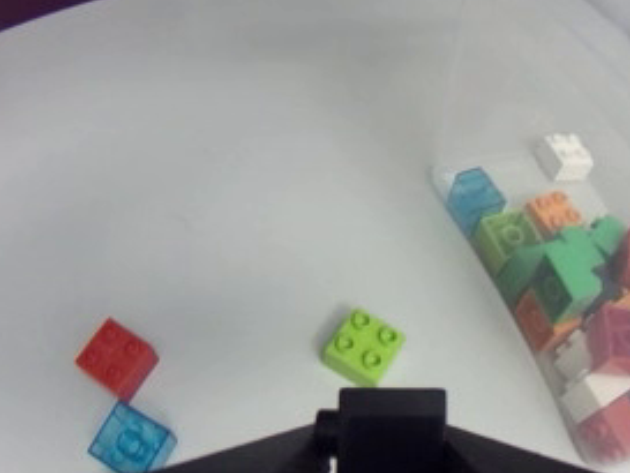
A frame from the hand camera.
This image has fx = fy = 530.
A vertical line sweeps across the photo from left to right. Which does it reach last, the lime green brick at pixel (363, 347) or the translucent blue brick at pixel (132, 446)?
the lime green brick
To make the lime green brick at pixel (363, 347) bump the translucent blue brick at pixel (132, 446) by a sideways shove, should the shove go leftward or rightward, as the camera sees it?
leftward
